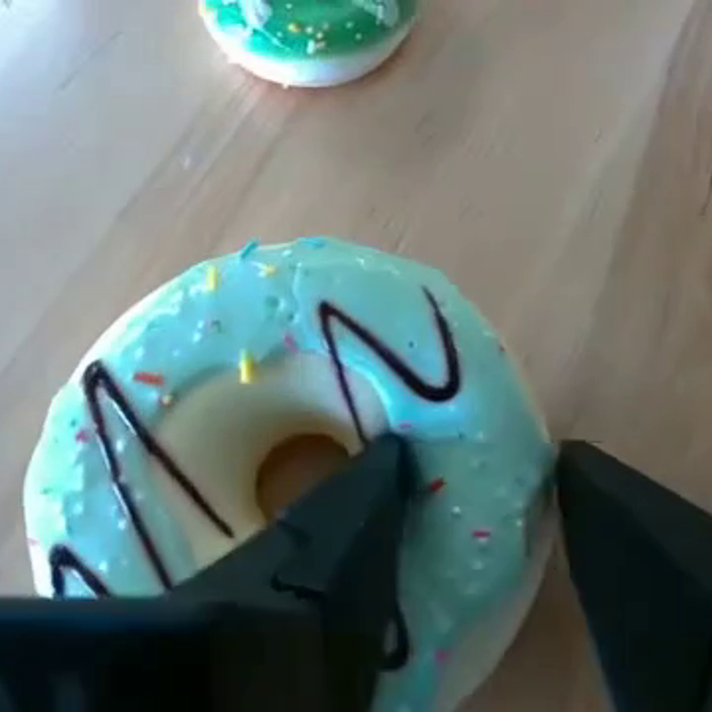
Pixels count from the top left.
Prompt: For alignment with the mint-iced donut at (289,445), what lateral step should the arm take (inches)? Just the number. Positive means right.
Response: -1.4

